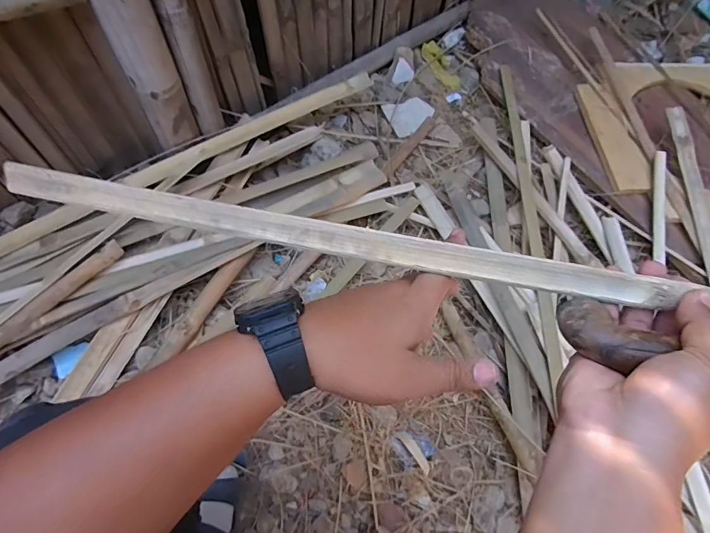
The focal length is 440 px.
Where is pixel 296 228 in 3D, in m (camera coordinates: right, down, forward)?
(-0.042, -0.027, 0.313)

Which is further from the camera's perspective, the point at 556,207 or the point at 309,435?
the point at 556,207

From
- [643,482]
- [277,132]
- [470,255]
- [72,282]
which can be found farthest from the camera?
[277,132]

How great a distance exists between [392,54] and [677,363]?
3.301 ft

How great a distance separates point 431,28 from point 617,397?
112.0 centimetres

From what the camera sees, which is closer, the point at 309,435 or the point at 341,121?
the point at 309,435

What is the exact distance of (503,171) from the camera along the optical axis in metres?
0.945

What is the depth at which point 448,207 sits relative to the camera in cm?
90.7

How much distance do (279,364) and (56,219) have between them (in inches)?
28.61

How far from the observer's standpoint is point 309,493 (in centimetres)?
69.7

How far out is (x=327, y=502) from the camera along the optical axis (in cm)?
69.6

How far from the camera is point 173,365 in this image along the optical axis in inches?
10.34

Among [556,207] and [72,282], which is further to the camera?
[556,207]

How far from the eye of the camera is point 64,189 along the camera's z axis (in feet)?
1.053

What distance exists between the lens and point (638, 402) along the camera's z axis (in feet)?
0.777

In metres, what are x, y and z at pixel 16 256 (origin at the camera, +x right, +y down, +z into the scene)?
(-0.576, -0.018, 0.752)

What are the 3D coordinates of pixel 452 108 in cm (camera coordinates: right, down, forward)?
(23.8, -38.6, 106.4)

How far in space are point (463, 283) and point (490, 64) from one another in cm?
58.1

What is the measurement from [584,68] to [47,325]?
125.8 cm

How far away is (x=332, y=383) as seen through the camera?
26.0 cm

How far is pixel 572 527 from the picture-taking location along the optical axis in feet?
0.766

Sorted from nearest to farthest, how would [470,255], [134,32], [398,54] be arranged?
1. [470,255]
2. [134,32]
3. [398,54]

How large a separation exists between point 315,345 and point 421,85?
38.57 inches
